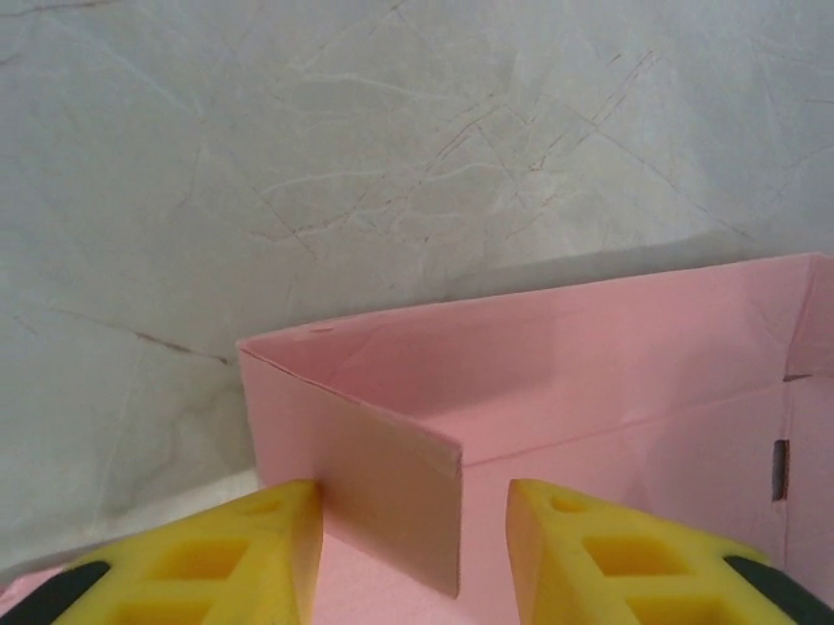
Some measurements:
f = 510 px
(1) Is the paper box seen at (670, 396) sitting left or right of the fingertips?
Solution: right
(2) Tell me whether the jaws would still fall short of the paper box once pushed 0.07 m along their axis. Write 1 for yes and 0 for no.
Solution: 0
